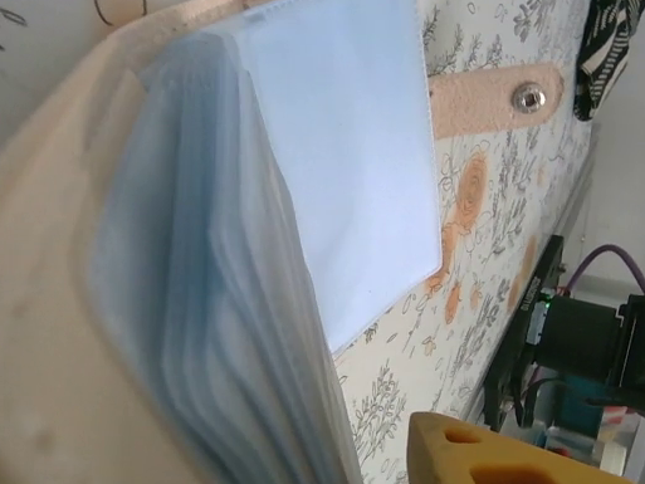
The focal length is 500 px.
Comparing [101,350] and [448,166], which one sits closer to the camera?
[101,350]

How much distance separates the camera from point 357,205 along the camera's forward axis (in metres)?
0.137

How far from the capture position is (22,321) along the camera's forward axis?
2.64 inches

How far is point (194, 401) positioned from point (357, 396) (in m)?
0.104

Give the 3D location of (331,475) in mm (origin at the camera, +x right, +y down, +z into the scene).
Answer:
(1, 38, 80)

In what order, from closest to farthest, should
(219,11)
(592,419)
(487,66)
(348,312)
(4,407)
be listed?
(4,407) < (219,11) < (348,312) < (487,66) < (592,419)

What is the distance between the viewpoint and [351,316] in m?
0.155

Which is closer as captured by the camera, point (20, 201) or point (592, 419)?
point (20, 201)

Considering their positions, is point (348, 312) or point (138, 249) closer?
point (138, 249)

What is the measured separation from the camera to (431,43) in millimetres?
170

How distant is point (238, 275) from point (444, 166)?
0.138 meters

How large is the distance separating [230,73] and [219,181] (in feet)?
0.062

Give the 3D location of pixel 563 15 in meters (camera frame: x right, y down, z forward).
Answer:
(0.161, -0.151, 0.329)

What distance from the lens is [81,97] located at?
7.3 cm

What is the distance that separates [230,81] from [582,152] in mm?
532

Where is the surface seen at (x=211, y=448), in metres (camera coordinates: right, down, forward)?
(-0.017, 0.033, 0.077)

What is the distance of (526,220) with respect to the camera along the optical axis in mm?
354

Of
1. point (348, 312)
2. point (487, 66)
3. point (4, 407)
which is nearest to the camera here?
point (4, 407)

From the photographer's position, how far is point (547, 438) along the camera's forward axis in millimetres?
750

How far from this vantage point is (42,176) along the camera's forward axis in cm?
6.9

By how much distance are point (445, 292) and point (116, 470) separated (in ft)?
0.611

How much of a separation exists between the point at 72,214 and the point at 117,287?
13 millimetres

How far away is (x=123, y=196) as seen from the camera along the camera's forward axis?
79mm
